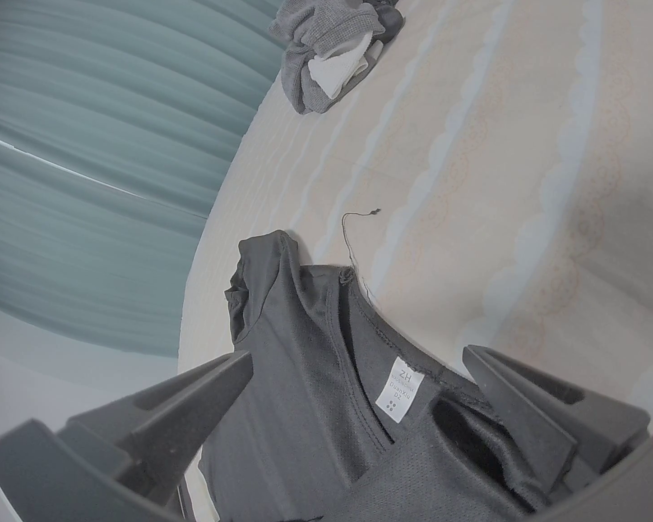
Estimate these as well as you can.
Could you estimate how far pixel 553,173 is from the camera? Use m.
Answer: Close to 0.075 m.
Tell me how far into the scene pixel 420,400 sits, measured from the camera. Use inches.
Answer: The depth is 4.3 in.
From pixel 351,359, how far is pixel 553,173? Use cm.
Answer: approx 16.2 cm
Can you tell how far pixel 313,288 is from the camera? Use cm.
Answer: About 19.3 cm.
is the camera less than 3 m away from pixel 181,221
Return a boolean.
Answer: True
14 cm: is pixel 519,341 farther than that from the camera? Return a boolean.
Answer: False
